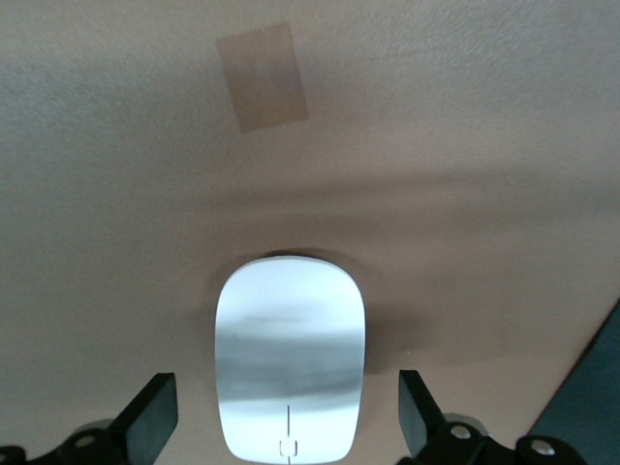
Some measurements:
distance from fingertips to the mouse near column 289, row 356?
Approximately 1.5 centimetres.

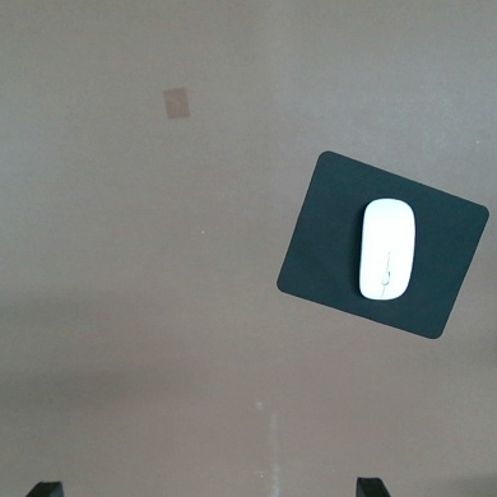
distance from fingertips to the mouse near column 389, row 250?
Approximately 43.9 centimetres.

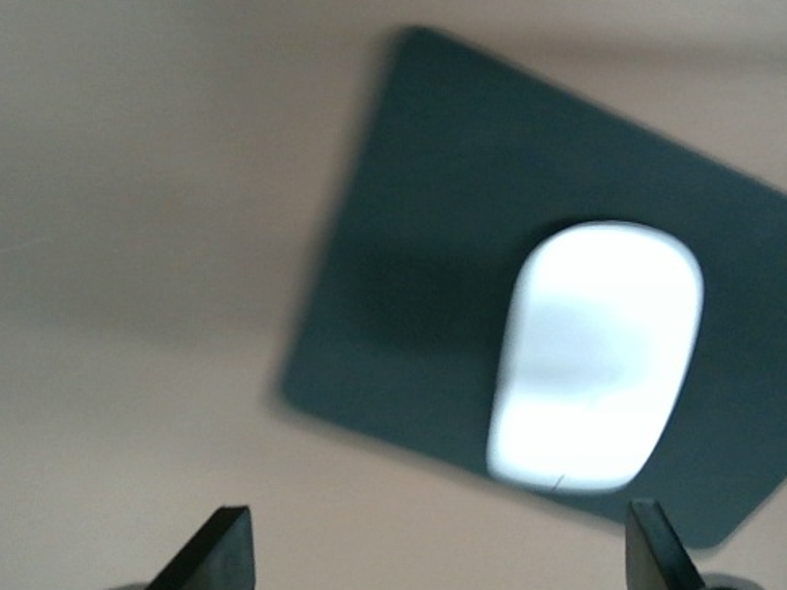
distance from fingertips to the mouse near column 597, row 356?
Approximately 8.3 centimetres.

